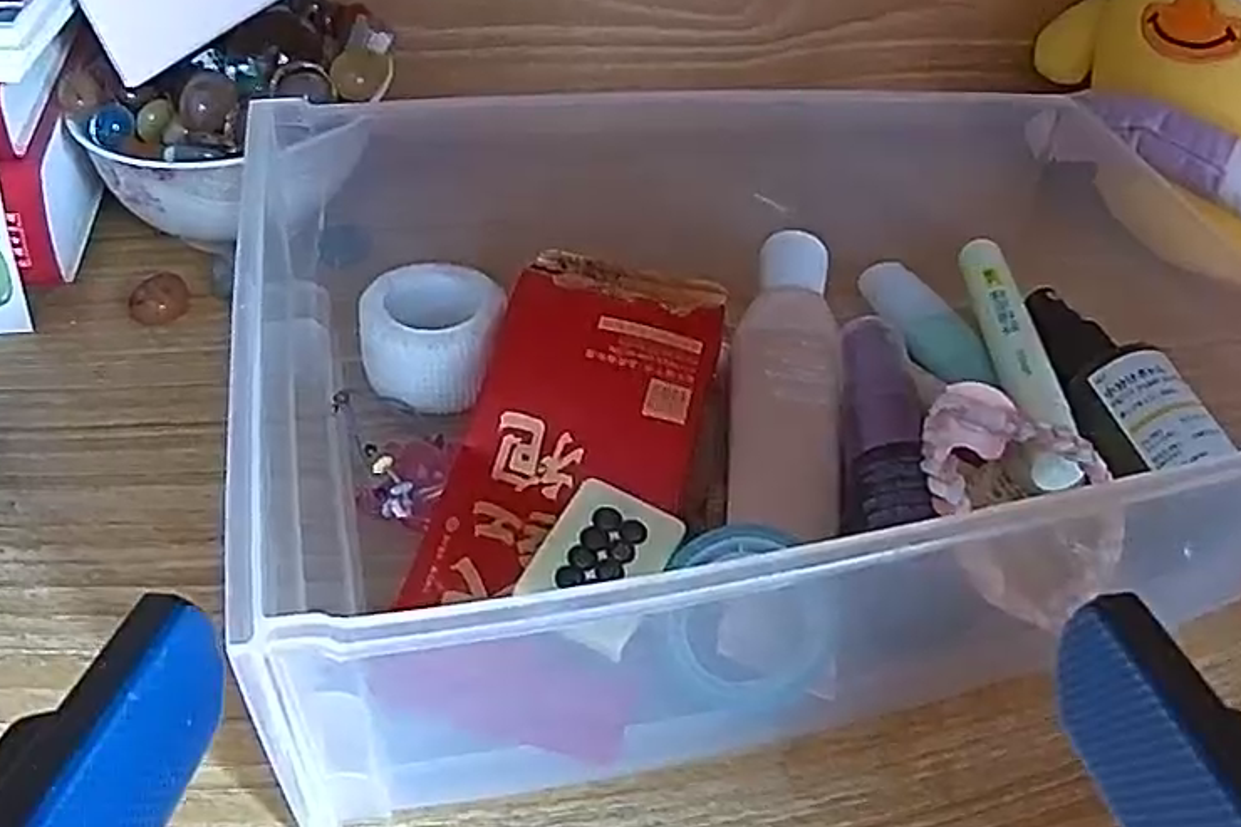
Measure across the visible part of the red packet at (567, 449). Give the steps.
Physical size: about 5.4 cm
Opposite edges: (472, 414), (682, 492)
Size in pixels = sqrt((682 - 472)^2 + (492 - 414)^2) = 224 px
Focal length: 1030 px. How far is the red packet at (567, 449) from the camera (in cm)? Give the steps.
Distance = focal length * physical size / size in pixels = 1030 * 5.4 / 224 = 24.8 cm
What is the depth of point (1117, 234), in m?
0.299
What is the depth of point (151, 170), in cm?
26.9
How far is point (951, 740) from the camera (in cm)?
21.4
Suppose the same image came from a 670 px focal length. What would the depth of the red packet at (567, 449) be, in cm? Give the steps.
Distance = focal length * physical size / size in pixels = 670 * 5.4 / 224 = 16.2 cm
